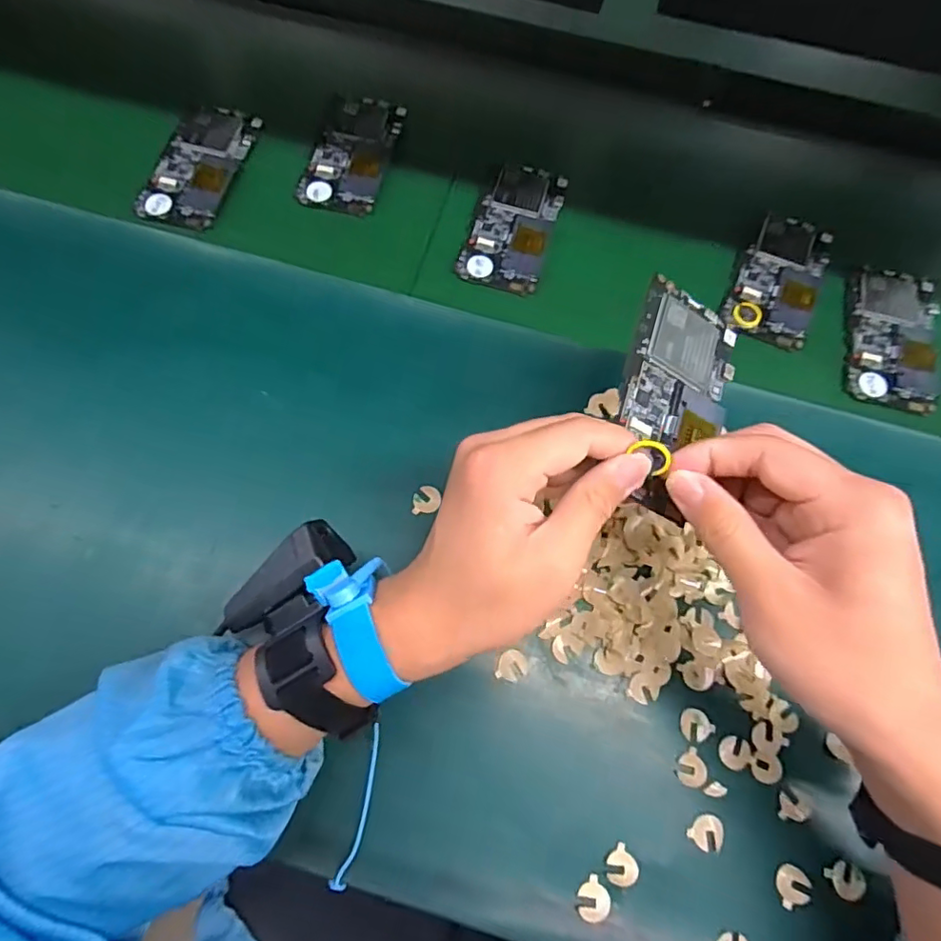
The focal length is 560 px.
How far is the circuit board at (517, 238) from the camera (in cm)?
45.5
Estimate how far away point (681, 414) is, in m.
0.29
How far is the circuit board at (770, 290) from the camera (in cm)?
44.8
